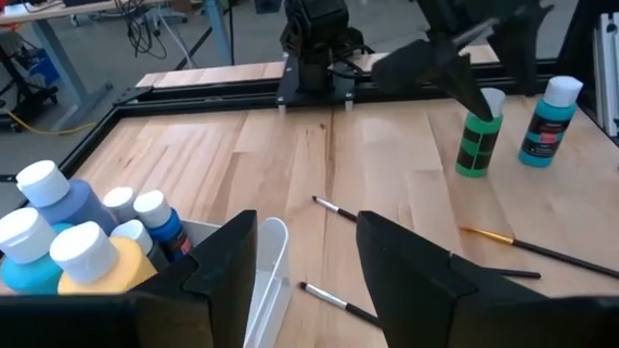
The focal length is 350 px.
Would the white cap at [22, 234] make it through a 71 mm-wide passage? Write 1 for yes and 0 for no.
1

